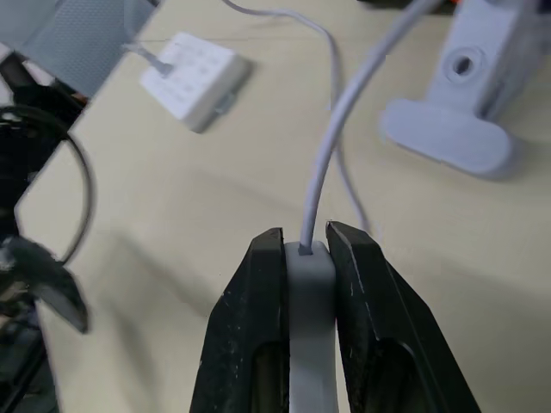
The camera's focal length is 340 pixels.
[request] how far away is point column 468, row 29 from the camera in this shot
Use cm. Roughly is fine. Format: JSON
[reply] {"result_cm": 17}
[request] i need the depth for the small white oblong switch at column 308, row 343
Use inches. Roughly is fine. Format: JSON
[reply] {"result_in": 3}
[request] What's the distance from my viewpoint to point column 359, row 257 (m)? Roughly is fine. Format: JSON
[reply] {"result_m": 0.07}
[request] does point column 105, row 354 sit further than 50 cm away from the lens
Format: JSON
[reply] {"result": false}
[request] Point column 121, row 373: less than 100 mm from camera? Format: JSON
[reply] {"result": false}
